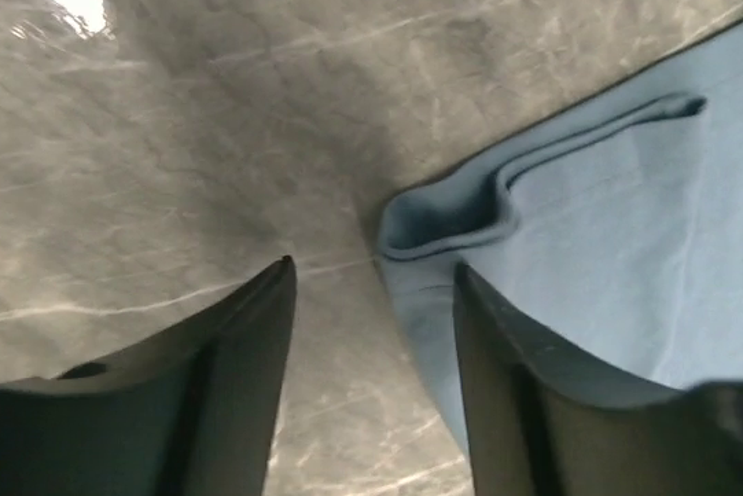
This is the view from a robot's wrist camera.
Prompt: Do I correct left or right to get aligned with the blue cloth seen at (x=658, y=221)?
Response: right

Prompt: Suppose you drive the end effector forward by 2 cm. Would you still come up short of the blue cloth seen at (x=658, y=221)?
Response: yes

